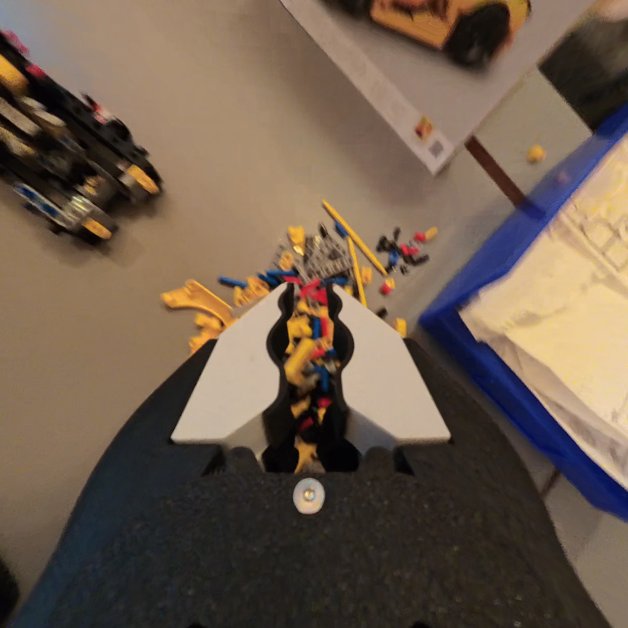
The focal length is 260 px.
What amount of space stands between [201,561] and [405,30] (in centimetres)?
34.3

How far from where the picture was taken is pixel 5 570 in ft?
0.515

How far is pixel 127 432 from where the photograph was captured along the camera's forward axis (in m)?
0.064

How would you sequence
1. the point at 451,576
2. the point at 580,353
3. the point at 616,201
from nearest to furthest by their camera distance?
the point at 451,576, the point at 580,353, the point at 616,201

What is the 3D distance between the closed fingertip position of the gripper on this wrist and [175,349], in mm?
121

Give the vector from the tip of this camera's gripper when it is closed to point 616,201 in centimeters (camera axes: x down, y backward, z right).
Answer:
(-8.1, -7.3, 26.0)

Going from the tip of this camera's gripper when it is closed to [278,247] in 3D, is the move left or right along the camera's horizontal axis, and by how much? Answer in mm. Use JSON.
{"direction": "left", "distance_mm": 30}

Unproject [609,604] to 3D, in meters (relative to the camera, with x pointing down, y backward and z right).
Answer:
(0.248, -0.225, 0.252)

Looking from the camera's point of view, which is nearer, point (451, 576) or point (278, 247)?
point (451, 576)

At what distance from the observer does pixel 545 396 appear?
0.193 metres

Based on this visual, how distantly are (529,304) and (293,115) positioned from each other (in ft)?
0.865

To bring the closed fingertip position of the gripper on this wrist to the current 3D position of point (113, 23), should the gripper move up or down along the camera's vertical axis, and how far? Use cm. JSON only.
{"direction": "up", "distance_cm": 24.5}

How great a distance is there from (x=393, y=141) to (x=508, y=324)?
214mm

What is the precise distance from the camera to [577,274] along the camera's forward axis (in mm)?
211

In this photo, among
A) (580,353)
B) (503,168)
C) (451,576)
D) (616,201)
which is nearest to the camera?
(451,576)

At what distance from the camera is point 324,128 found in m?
0.260

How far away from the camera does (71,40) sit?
0.741 feet

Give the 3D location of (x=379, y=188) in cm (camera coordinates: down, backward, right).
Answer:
(-12.3, -25.9, 6.5)

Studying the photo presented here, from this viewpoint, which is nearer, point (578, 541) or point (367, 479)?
point (367, 479)

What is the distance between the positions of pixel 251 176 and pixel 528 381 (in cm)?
27.8

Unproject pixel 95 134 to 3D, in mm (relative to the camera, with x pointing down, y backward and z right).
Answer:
(-131, -192, -159)

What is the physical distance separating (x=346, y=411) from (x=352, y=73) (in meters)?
0.340

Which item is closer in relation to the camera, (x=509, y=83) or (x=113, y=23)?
(x=509, y=83)

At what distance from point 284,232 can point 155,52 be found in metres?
0.203

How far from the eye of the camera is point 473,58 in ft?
0.671

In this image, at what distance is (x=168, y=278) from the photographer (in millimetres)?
207

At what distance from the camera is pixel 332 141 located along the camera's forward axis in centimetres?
25.9
